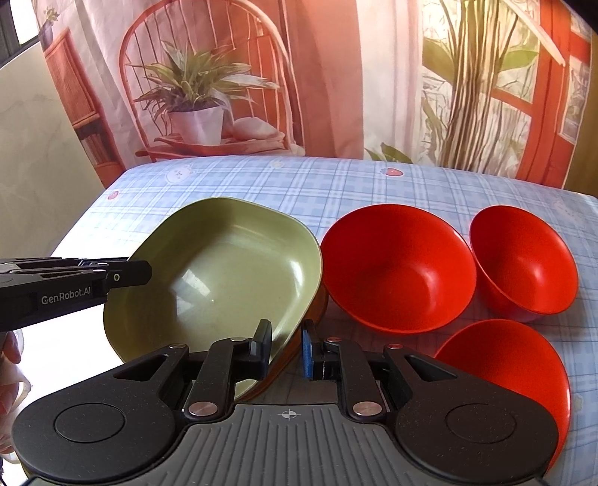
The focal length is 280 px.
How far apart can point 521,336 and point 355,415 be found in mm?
169

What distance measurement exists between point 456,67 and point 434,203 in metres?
0.24

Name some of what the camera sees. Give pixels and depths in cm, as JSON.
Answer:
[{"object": "large red bowl", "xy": [396, 268], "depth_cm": 24.4}, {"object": "green square plate", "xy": [221, 272], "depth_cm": 19.6}, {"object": "smaller red bowl", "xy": [523, 261], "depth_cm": 21.3}]

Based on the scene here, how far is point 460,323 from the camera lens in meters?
0.20

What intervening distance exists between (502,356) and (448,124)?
38.5 centimetres

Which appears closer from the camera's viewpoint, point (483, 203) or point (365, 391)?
point (365, 391)

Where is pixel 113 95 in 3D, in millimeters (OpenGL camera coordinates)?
(-447, 429, -530)

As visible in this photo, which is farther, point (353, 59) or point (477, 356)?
point (353, 59)

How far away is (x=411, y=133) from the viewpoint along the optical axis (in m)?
0.41

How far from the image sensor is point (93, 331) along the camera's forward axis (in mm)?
252

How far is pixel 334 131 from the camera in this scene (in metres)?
0.47

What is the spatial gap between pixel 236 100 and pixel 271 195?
0.867 ft

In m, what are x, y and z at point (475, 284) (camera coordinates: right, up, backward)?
(0.136, -0.017, -0.168)

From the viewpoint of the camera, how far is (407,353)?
0.268 feet

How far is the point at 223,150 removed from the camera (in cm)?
56.3

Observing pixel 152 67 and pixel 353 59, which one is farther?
pixel 152 67

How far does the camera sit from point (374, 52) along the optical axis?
0.33 meters

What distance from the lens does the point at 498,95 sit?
0.28 m
